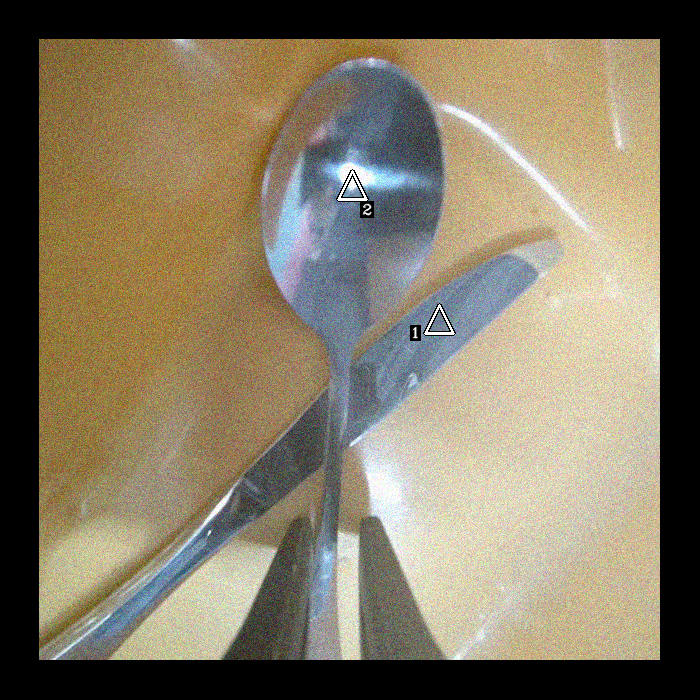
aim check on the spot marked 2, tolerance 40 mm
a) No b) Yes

a) No

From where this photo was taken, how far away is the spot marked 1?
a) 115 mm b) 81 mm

b) 81 mm

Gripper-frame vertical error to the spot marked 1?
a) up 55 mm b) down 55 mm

a) up 55 mm

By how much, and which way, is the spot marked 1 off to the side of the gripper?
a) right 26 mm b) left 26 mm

a) right 26 mm

